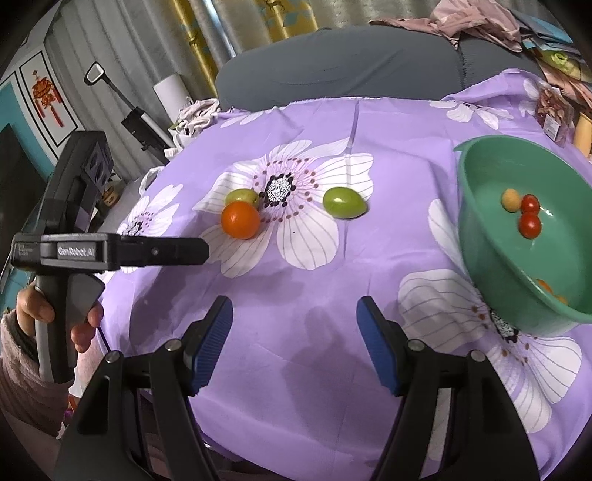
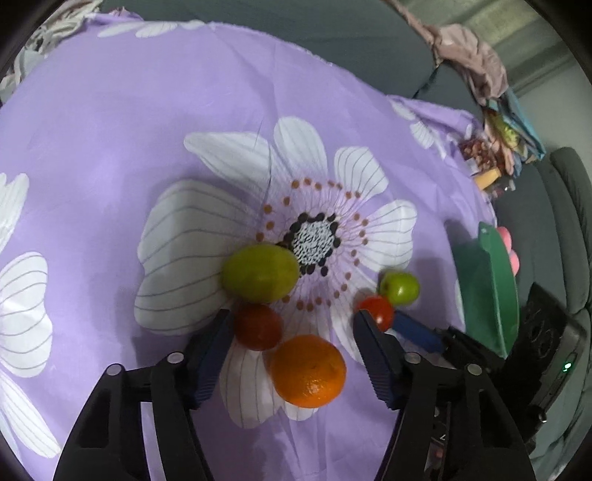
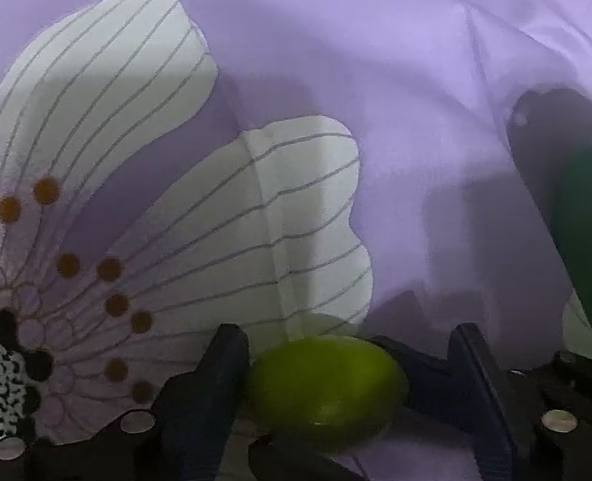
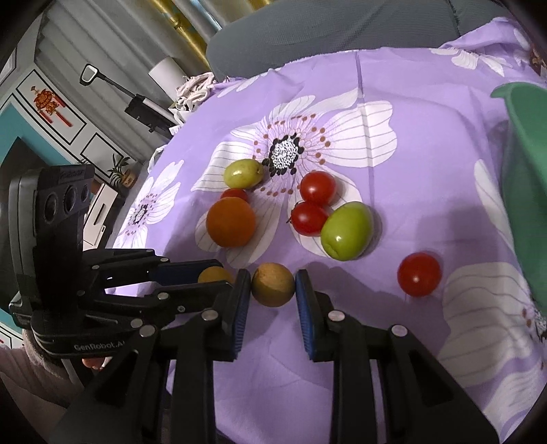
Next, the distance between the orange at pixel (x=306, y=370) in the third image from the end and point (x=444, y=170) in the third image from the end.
435 mm
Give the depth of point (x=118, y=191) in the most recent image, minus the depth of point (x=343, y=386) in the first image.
1600 mm
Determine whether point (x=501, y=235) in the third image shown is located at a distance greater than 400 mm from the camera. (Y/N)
N
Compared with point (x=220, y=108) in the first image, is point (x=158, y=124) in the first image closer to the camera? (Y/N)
N
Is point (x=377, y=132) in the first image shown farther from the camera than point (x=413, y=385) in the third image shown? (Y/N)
Y
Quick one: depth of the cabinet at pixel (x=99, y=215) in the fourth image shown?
1488 mm
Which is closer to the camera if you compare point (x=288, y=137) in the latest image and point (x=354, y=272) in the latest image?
point (x=354, y=272) in the latest image
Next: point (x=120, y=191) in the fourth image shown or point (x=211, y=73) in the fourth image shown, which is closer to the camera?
point (x=211, y=73) in the fourth image shown
